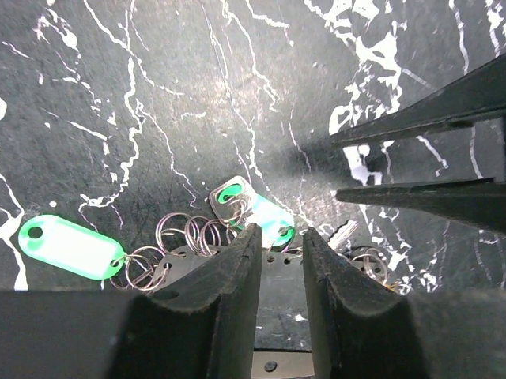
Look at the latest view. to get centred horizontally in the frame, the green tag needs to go right.
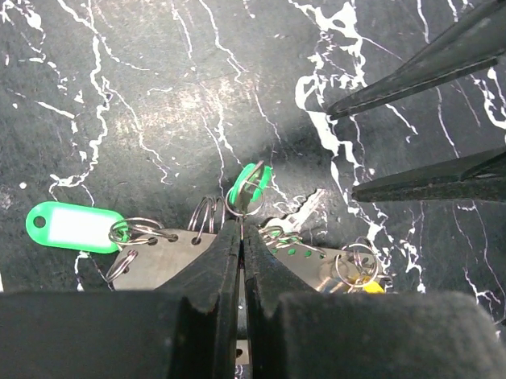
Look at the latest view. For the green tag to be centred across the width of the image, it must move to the right.
